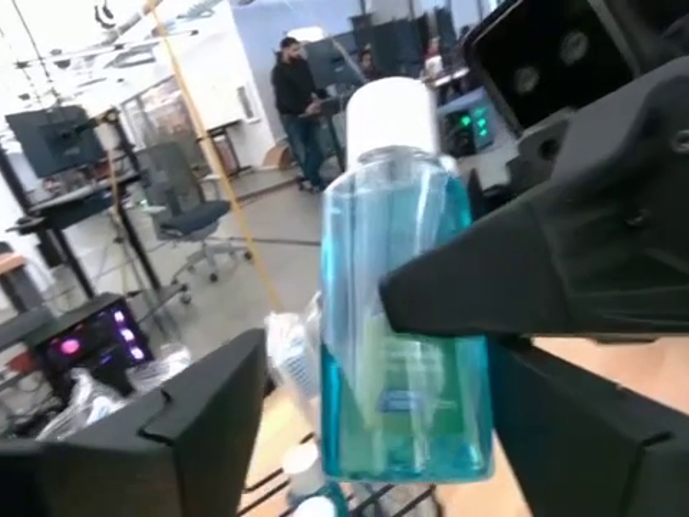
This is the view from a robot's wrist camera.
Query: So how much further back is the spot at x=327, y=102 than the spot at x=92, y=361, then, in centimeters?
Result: 222.9 centimetres
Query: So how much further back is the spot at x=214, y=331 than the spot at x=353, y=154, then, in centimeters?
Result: 264.4 centimetres
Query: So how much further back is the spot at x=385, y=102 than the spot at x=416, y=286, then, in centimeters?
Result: 2.4 centimetres
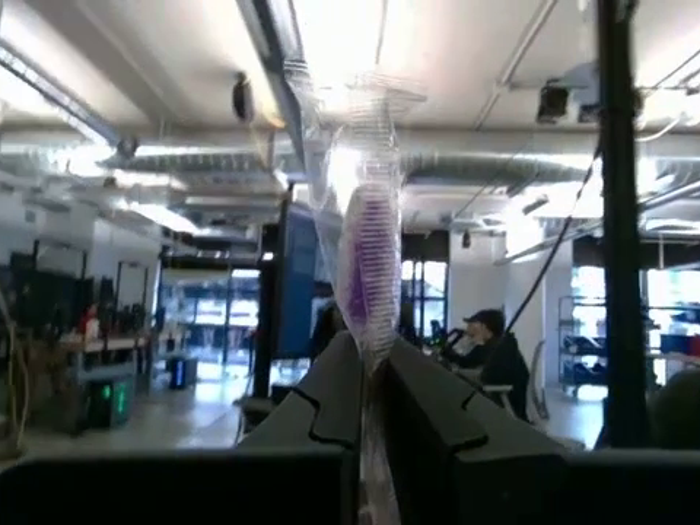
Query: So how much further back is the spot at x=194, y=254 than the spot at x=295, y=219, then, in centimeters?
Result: 428.4 centimetres
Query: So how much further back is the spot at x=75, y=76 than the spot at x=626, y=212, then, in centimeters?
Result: 299.9 centimetres
